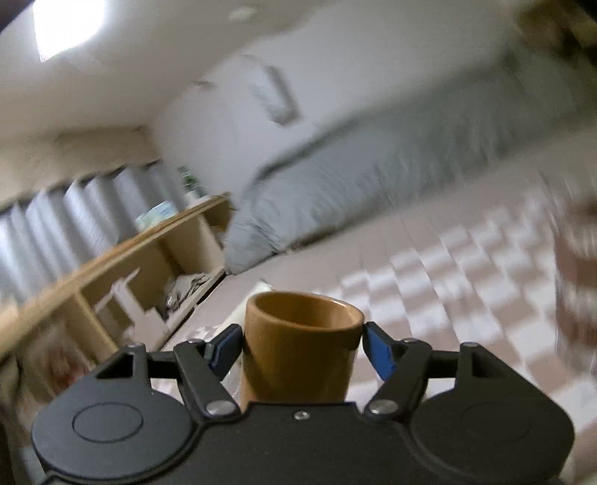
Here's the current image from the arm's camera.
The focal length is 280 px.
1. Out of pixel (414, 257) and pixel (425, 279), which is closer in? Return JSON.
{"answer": "pixel (425, 279)"}
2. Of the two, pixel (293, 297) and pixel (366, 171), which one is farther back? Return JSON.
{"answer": "pixel (366, 171)"}
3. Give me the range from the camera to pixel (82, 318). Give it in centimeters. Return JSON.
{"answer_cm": 51.7}
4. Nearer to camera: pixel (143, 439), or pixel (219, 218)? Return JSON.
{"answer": "pixel (143, 439)"}
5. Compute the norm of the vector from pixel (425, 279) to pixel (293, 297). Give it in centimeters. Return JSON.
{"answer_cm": 22.5}
